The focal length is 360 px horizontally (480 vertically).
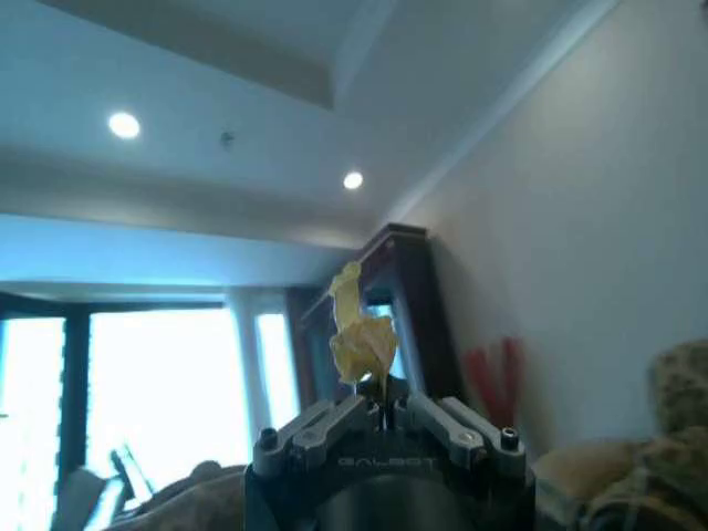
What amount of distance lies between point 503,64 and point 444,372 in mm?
1569

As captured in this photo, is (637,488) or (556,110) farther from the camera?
(556,110)

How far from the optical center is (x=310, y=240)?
3.34 metres

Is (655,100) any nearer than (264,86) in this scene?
Yes

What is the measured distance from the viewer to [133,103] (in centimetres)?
213.0

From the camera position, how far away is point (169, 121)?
227.7 cm

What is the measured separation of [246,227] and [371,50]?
1.58 meters

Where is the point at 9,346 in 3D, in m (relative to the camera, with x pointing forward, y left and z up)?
(3.095, 3.033, -0.502)

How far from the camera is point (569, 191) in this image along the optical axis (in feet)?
6.77

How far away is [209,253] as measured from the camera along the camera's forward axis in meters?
3.19

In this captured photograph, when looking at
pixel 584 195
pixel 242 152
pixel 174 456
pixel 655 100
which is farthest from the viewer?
pixel 174 456

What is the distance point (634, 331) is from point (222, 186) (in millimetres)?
2761

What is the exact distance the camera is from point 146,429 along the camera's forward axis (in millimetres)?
3388

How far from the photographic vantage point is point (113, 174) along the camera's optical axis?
8.393ft

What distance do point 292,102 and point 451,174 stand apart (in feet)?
4.12

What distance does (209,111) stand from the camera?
2265 millimetres

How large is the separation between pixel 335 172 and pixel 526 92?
4.640ft

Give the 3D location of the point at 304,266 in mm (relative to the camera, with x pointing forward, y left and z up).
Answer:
(3675, 551, 32)

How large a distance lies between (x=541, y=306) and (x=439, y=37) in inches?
52.92

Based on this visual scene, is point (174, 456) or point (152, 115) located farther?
point (174, 456)

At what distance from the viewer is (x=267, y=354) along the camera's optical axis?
3.84 meters

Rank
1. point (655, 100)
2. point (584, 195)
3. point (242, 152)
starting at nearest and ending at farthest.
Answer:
point (655, 100), point (584, 195), point (242, 152)

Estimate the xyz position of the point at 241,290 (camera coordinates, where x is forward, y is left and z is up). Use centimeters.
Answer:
(390.0, 127.0, -16.4)
